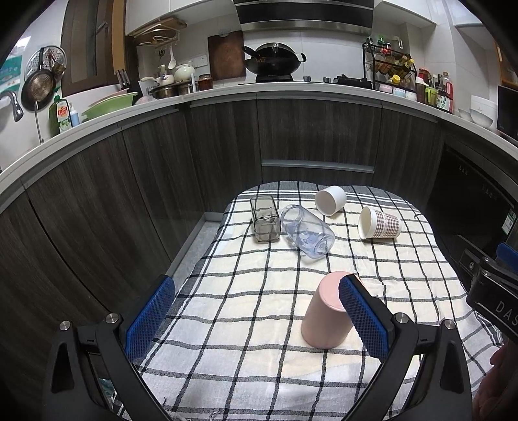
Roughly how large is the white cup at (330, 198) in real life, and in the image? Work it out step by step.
Actual size ≈ 6.5 cm
Opposite edges: (325, 188), (337, 212)
Apparent size = √((337 - 325)² + (212 - 188)²) = 27 px
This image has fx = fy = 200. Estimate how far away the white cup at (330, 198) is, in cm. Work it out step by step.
Depth = focal length · actual size / apparent size = 200 · 6.5 / 27 = 48.1 cm
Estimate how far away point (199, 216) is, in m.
1.194
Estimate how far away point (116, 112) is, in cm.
45.4
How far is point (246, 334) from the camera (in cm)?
26.1
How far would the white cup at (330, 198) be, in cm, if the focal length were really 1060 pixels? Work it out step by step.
Depth = focal length · actual size / apparent size = 1060 · 6.5 / 27 = 255.2 cm
